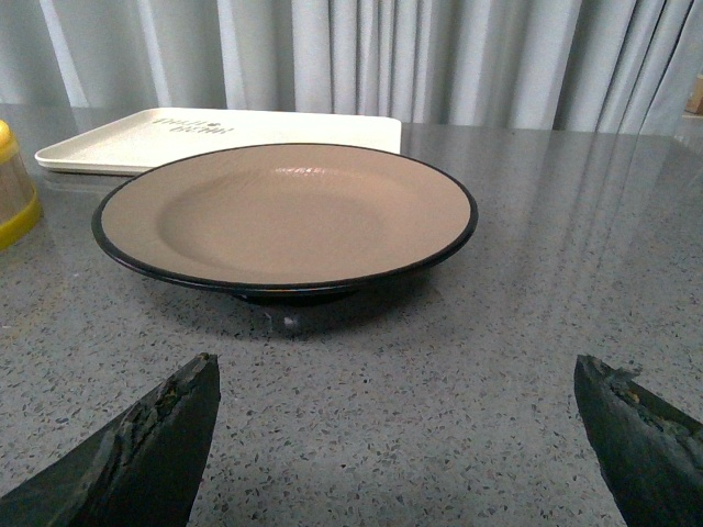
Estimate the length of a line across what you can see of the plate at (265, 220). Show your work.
Actual span: about 20.5 cm
Opposite edges: (92, 226), (477, 214)
Span in pixels = sqrt((477 - 92)^2 + (226 - 214)^2) = 385 px
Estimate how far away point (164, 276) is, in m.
0.185
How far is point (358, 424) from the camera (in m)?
0.181
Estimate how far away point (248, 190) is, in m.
0.328
